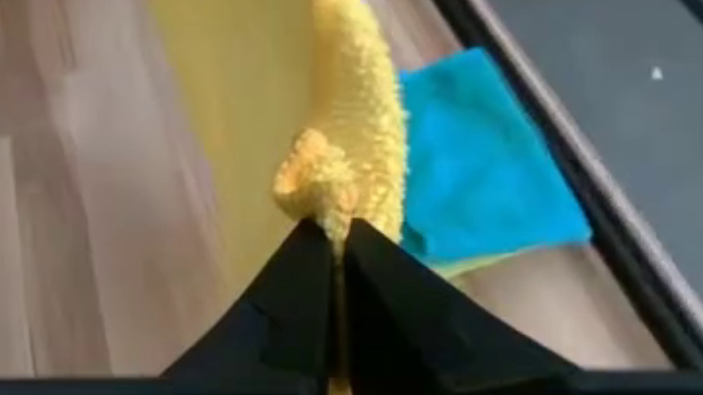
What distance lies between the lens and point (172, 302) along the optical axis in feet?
1.285

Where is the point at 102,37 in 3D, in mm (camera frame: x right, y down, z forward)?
(-206, -131, 492)

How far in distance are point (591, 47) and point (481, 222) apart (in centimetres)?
161.2

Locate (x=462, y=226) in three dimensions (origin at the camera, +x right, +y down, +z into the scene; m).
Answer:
(0.065, 0.017, 0.394)

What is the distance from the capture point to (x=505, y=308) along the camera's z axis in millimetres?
422

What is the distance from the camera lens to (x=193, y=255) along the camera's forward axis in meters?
0.409

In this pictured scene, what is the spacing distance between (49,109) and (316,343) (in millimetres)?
451

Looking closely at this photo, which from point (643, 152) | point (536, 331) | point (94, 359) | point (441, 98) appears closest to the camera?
point (94, 359)

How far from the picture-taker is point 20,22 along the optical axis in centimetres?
48.9

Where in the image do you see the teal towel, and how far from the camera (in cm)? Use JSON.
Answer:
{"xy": [481, 166], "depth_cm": 43.1}

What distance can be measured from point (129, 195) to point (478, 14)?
32.2cm

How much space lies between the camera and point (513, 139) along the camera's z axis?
1.452ft

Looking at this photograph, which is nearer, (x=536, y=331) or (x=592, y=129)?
(x=536, y=331)

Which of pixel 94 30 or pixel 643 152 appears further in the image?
pixel 643 152

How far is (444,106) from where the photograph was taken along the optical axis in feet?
1.492

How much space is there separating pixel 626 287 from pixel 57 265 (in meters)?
0.368

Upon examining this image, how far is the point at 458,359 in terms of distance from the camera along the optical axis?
2.55 inches

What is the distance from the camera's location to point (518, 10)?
1885 millimetres
